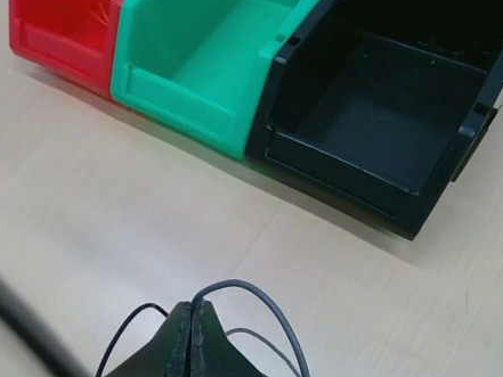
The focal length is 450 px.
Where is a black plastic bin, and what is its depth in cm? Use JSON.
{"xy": [382, 90], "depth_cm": 33.8}
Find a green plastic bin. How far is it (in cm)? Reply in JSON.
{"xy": [200, 39], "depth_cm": 37.9}
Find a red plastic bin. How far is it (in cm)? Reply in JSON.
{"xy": [63, 17], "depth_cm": 38.9}
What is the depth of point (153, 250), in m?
0.313
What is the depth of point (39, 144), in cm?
37.0
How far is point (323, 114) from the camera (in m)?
0.334
